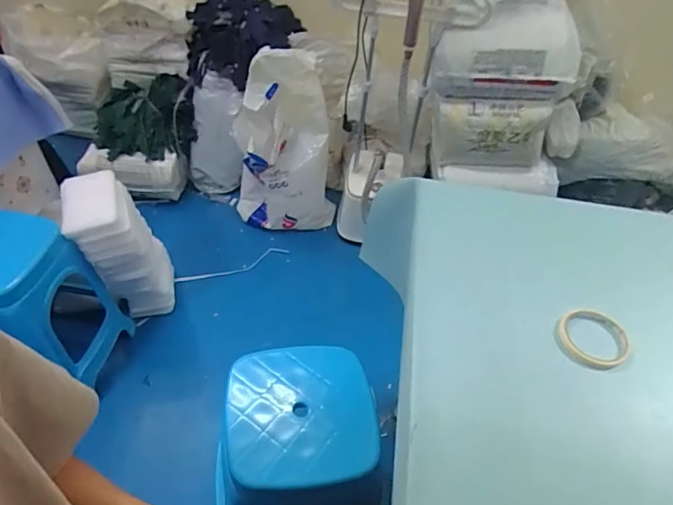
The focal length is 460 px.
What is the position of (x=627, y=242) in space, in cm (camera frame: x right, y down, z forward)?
(46.1, -1.5, 76.3)

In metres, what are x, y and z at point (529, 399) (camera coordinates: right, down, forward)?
(0.242, 0.186, 0.586)

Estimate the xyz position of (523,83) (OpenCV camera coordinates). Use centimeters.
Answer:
(54.3, -48.9, 141.6)

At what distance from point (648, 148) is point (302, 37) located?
1.285 meters

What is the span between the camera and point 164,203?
76.70 inches

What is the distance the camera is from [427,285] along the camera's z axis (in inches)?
26.52

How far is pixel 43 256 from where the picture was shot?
3.654 ft

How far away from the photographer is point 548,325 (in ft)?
2.116

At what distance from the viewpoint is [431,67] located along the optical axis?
1.487m

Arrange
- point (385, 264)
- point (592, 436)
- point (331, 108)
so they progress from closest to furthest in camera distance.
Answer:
point (592, 436) < point (385, 264) < point (331, 108)

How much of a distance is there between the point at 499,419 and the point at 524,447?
4.0cm

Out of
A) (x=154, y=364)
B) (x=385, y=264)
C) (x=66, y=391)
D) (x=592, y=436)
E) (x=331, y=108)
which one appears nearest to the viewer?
(x=66, y=391)

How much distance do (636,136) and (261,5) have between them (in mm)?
1372

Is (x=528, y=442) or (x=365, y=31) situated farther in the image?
(x=365, y=31)

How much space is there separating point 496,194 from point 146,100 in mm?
1596

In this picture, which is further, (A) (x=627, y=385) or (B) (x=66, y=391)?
(A) (x=627, y=385)

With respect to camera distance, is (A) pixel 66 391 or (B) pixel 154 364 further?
(B) pixel 154 364

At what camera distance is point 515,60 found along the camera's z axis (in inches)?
54.53

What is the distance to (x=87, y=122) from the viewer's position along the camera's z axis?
2040 mm

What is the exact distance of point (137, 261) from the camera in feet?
4.122

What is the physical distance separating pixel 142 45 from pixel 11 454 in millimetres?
1978

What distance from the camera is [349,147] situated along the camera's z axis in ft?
6.440

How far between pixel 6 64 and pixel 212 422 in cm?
112.4
